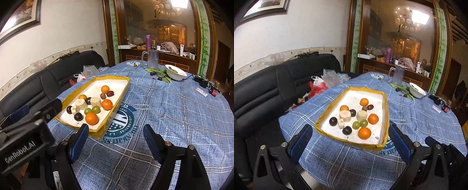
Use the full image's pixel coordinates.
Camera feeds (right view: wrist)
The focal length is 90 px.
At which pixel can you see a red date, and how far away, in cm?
(370, 107), 35.1 cm

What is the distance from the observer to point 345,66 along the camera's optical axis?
1.665 m

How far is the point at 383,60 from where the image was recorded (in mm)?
1200

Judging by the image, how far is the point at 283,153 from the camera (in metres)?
0.047

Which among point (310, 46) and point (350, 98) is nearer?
point (350, 98)

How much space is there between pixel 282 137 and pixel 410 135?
0.799 m

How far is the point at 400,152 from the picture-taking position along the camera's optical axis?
2.57 inches

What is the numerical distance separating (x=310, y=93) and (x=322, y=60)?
2.110ft

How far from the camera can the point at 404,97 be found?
1.430ft

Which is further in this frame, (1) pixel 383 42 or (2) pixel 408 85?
(1) pixel 383 42

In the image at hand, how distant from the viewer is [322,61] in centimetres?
114.1

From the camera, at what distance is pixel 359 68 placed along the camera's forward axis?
1.476m

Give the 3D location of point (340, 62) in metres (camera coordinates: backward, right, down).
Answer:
(-1.755, -0.201, -0.751)

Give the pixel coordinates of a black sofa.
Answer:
(270, 87)

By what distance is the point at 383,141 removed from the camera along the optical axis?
0.194 meters

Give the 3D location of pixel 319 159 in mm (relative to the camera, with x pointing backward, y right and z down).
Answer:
(-164, -71, 140)

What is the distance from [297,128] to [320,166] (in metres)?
0.130

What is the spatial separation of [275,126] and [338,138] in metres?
0.758

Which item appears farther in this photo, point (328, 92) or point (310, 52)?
point (310, 52)
